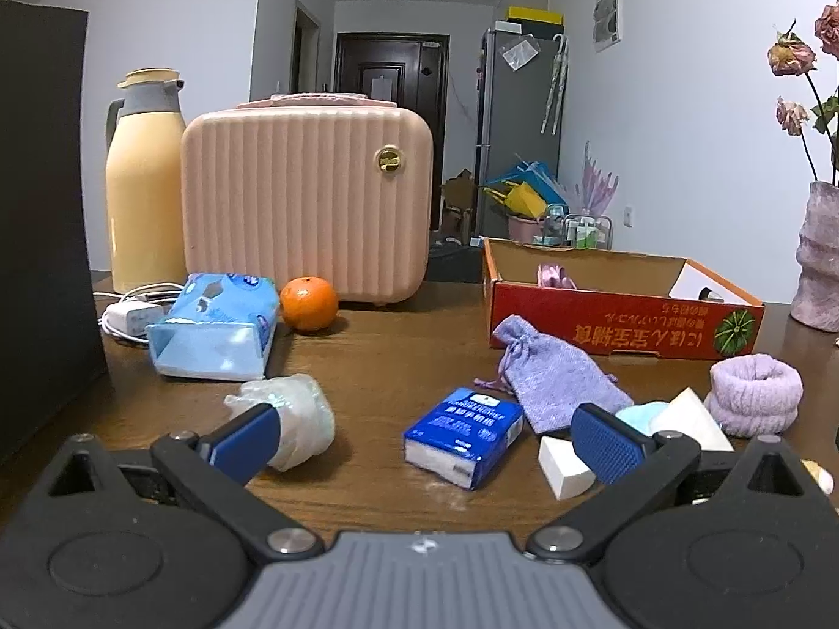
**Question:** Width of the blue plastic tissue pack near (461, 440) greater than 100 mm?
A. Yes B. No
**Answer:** B.

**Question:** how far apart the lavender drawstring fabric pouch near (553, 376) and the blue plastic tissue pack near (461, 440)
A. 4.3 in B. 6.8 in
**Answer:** A.

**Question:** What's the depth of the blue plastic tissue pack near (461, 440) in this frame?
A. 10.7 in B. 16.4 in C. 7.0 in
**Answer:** A.

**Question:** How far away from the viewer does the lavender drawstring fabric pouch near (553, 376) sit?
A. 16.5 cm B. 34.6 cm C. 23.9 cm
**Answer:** B.

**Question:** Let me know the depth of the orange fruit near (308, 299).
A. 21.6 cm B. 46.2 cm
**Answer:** B.

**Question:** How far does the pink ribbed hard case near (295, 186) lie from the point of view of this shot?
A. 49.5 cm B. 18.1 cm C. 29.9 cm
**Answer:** A.

